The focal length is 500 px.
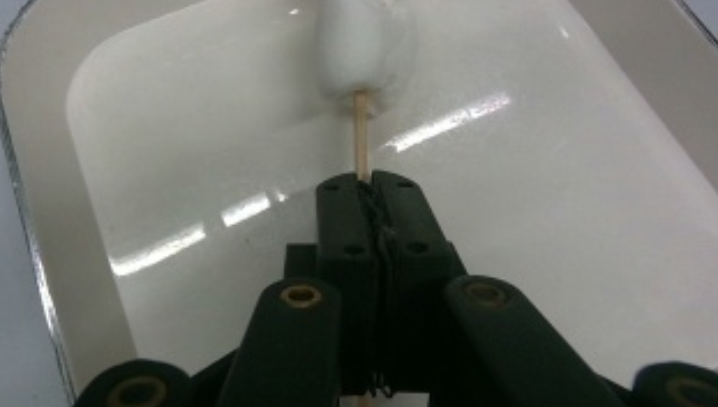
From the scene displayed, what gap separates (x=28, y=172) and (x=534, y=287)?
4.40 inches

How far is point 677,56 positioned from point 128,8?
134 mm

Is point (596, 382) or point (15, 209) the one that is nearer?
point (596, 382)

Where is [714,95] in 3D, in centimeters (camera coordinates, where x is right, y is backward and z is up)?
(7.9, -11.8, 2.4)

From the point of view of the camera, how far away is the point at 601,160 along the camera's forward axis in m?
0.124

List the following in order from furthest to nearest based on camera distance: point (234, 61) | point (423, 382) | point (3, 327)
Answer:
point (234, 61) → point (3, 327) → point (423, 382)

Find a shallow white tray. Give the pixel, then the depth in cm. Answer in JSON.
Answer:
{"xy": [125, 70], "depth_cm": 12.5}

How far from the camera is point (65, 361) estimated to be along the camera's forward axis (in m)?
0.085

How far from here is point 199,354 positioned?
104 millimetres

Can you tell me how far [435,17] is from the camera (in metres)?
0.136

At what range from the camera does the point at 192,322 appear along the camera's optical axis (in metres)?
0.106

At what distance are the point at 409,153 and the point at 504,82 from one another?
0.105 feet

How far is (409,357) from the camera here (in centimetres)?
7.6

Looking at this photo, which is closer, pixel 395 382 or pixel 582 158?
pixel 395 382

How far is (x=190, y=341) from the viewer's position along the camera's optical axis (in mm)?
105

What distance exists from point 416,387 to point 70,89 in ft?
0.362

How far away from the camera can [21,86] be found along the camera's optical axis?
0.109m

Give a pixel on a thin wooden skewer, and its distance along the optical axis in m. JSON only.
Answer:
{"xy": [359, 137], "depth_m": 0.103}

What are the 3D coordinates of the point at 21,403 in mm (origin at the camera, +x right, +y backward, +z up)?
(-73, -101, -43)
